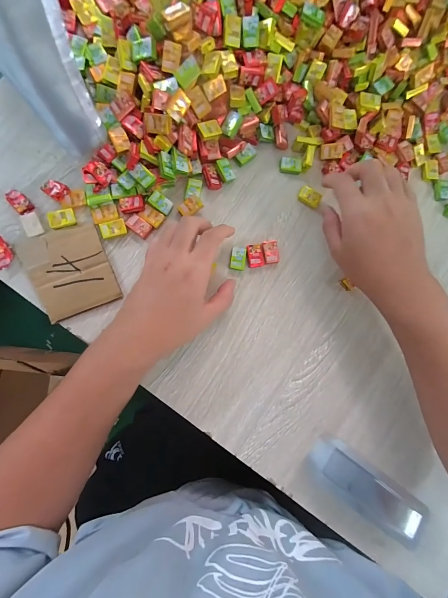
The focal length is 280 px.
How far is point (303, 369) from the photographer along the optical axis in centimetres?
32.8

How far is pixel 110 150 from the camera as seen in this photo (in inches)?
12.11

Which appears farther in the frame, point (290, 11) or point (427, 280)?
point (290, 11)

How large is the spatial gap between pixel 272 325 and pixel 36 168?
0.32 meters

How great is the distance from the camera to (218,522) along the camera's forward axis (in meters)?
0.32

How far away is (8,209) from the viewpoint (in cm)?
30.5

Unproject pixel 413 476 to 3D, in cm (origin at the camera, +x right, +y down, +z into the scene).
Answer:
(22.3, 20.7, 33.2)

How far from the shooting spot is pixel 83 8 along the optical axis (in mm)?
328

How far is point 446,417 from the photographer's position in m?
0.27

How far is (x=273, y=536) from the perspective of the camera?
0.29 metres

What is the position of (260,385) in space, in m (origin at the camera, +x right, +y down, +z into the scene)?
(0.041, 0.098, 0.320)

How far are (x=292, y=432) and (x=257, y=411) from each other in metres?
0.05

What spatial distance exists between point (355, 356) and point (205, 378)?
0.18 metres

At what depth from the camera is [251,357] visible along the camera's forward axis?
322 mm

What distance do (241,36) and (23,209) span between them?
0.29 meters

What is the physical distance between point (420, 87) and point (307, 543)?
1.799ft

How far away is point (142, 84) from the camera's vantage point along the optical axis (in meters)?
0.29

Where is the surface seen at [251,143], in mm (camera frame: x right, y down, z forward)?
(34, -189, 345)

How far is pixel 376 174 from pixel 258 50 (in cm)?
18.8

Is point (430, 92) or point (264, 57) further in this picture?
point (430, 92)

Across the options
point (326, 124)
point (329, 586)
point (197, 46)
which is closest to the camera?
point (329, 586)

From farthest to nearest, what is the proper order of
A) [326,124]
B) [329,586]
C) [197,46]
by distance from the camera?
[326,124], [197,46], [329,586]

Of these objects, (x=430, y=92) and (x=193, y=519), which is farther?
(x=430, y=92)
